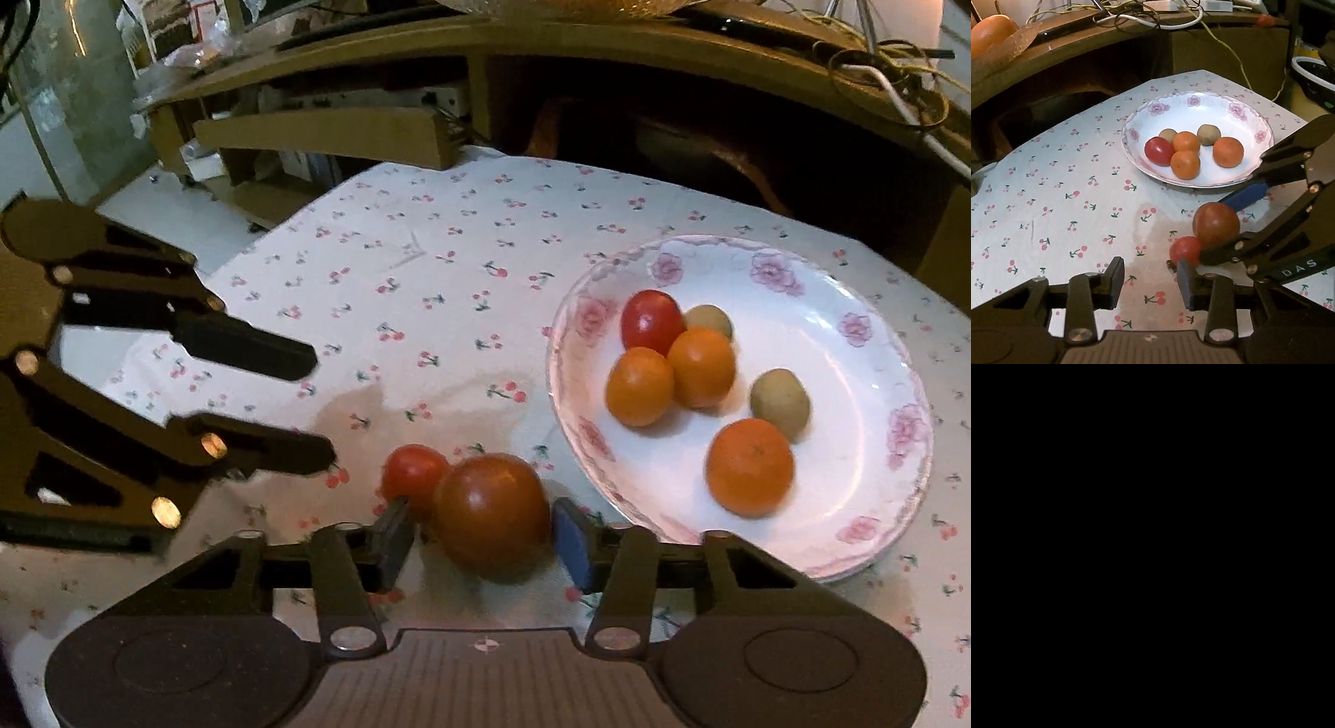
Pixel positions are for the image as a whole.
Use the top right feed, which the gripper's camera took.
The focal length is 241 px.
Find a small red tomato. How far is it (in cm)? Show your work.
Location: (1185, 249)
Edges: (1169, 249), (1200, 251)
Apparent size = √((1200 - 1169)² + (251 - 249)²) = 31 px
Physical size ≈ 2.6 cm
Depth = focal length × physical size / apparent size = 241 × 2.6 / 31 = 20.2 cm
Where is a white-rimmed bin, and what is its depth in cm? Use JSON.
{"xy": [1309, 73], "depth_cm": 46.1}
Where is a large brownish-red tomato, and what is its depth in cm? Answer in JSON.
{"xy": [1216, 224], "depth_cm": 18.9}
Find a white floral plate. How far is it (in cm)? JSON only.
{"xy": [1264, 134], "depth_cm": 26.1}
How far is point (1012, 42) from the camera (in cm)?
21.6
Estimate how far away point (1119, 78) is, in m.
0.459
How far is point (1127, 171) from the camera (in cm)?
28.4
